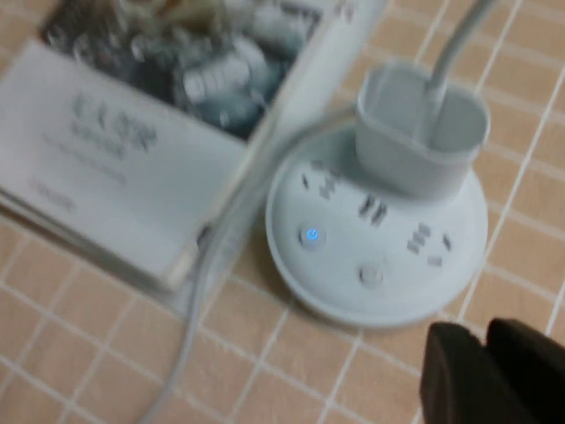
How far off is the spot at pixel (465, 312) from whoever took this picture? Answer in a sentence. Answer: The spot at pixel (465, 312) appears at a camera distance of 33.3 cm.
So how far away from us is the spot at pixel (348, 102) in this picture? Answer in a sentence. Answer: The scene depth at the spot at pixel (348, 102) is 39.8 cm.
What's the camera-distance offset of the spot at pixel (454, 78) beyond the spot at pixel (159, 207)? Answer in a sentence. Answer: The depth of the spot at pixel (454, 78) exceeds that of the spot at pixel (159, 207) by 5.3 cm.
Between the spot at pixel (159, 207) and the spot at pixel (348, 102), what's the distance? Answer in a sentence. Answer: As the crow flies, the spot at pixel (159, 207) to the spot at pixel (348, 102) is 16.1 cm.
